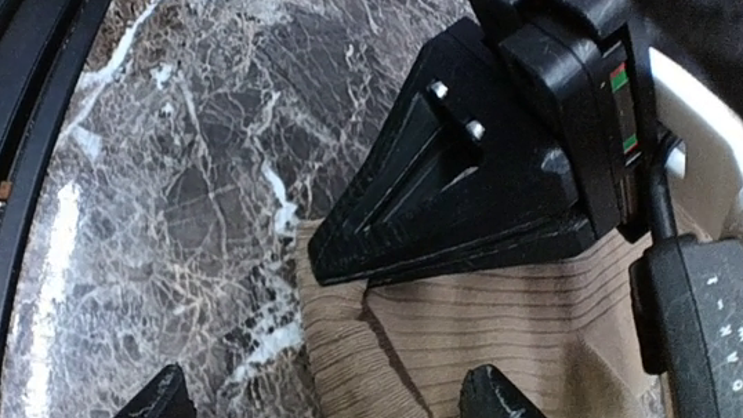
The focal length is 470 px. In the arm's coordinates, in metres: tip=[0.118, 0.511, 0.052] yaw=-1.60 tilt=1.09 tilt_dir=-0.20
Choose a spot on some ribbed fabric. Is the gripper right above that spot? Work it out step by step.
Ribbed fabric: at (392, 351)
Where the gripper would land: (287, 405)
Offset right in the picture ≈ 0.031 m
Offset up in the picture ≈ 0.018 m
Picture right, in the arm's axes = (cos(yaw), sin(yaw)) = (cos(-1.60), sin(-1.60)) = (-0.029, -1.000)
Picture up, in the arm's axes = (-sin(yaw), cos(yaw)) = (1.000, -0.029)
Move = offset right × picture right + offset up × picture up = 0.031 × (-0.029, -1.000) + 0.018 × (1.000, -0.029) = (0.017, -0.032) m
New position = tip + move = (0.118, 0.511) + (0.017, -0.032) = (0.135, 0.479) m
Length of the move = √(0.017² + (-0.032)²) = 0.036 m
Lined up (within 0.02 m)? 0.036 ≥ 0.02, so no
